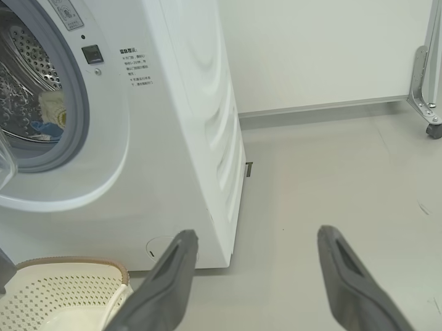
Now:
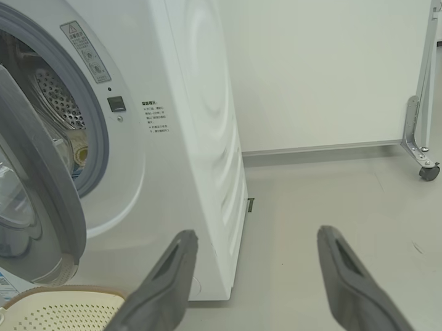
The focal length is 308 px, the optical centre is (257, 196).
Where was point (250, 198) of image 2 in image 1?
[248, 162]
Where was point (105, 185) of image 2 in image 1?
[89, 150]
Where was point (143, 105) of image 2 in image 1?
[121, 53]
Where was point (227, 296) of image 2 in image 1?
[226, 263]
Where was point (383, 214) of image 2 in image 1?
[387, 174]
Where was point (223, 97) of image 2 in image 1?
[215, 49]
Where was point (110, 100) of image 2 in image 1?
[84, 50]
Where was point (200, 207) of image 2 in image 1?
[193, 171]
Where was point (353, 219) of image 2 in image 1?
[356, 181]
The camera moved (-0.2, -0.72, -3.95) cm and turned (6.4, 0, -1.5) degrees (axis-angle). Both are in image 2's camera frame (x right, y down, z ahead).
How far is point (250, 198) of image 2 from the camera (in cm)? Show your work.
Match in image 1: (248, 162)
Lens distortion: small
Without the rotation = (248, 162) rotated by (-6.4, 0, 1.5) degrees = (248, 196)
Parallax in x = 248 − 250 = -2 px, too small to triangulate
Depth by eye ≈ 105.3 cm
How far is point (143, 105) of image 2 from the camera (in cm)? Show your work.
Match in image 1: (121, 53)
Lens distortion: small
Without the rotation = (121, 53) rotated by (-6.4, 0, 1.5) degrees = (130, 90)
Parallax in y = 90 − 105 = -15 px
Pixels from centre = 90 − 196 = -106 px
Depth = (focal length × move down − pixels from centre × move ahead) ÷ parallax = (308 × (-0.72) − (-106) × (-3.95)) ÷ (-15) = (-221.76 − 418.7) ÷ (-15) = -640.46 ÷ (-15) = 42.7 cm
